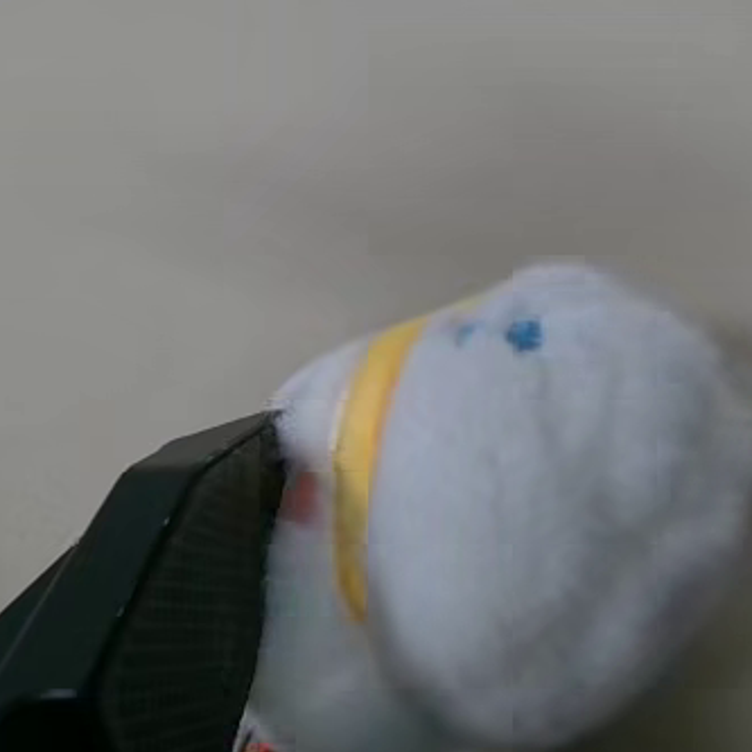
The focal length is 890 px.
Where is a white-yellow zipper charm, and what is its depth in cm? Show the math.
Position in the image: (516, 497)
Endpoints: (495, 749), (534, 268)
Span in pixels = √((534 - 495)² + (749 - 268)²) = 483 px
Real span ≈ 5.0 cm
Distance from the camera = focal length · real span / span in pixels = 890 · 5.0 / 483 = 9.2 cm
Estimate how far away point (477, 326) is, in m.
0.10
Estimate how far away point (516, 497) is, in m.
0.09
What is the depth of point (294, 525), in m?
0.09
